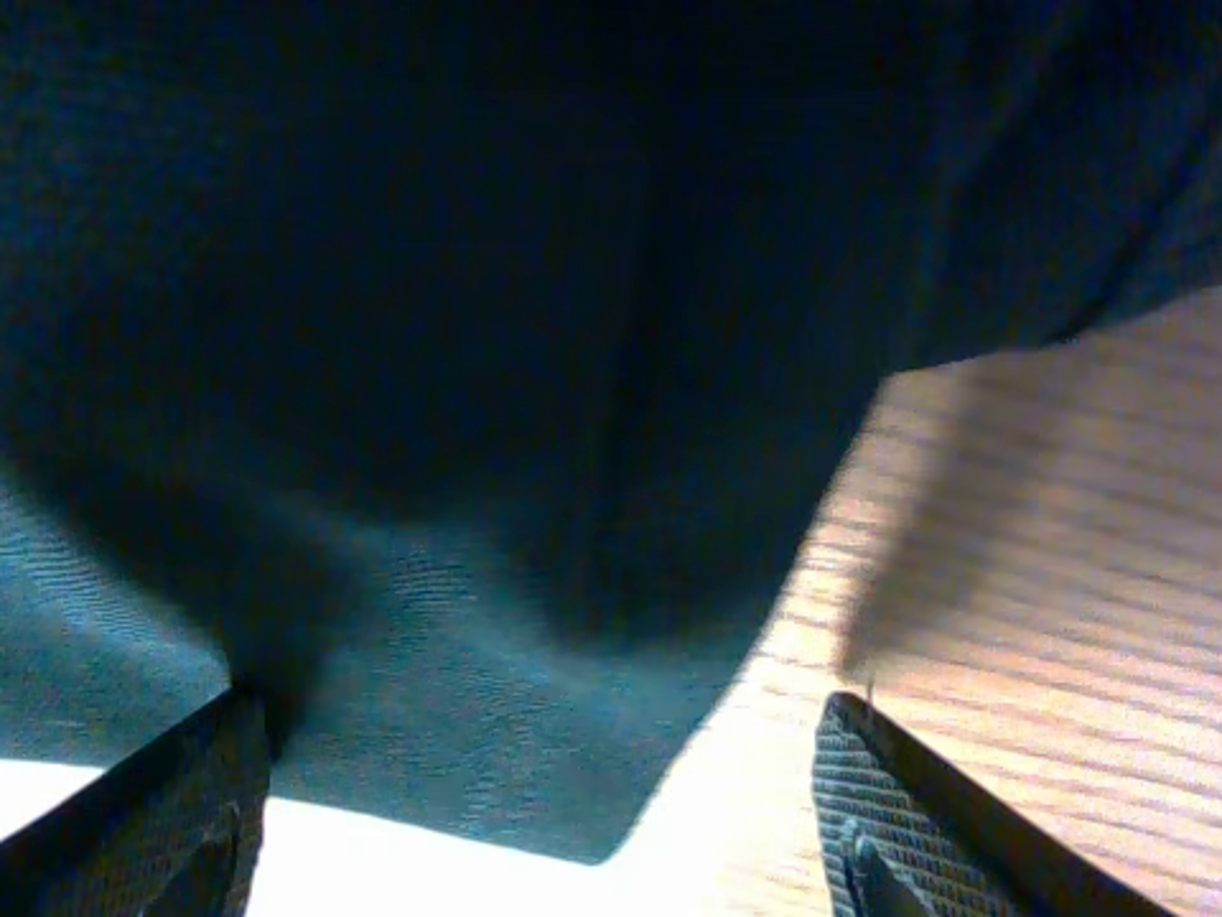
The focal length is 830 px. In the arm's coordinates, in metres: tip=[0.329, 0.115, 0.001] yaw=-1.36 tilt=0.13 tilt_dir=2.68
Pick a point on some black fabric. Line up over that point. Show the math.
Black fabric: at (327, 334)
Spot straight below the gripper: (547, 696)
Gap right in the image ≈ -0.020 m
Gap up in the image ≈ 0.048 m
Image right, in the arm's axes = (cos(yaw), sin(yaw)) = (cos(-1.36), sin(-1.36)) = (0.209, -0.978)
Image up, in the arm's axes = (-sin(yaw), cos(yaw)) = (0.978, 0.209)
Move = gap right · image right + gap up · image up = -0.020 · (0.209, -0.978) + 0.048 · (0.978, 0.209) = (0.043, 0.030) m
New position = tip + move = (0.329, 0.115) + (0.043, 0.030) = (0.372, 0.145) m
Length of the move = √(0.043² + 0.030²) = 0.052 m
Lined up before moving (within 0.02 m)? 0.052 ≥ 0.02, so no
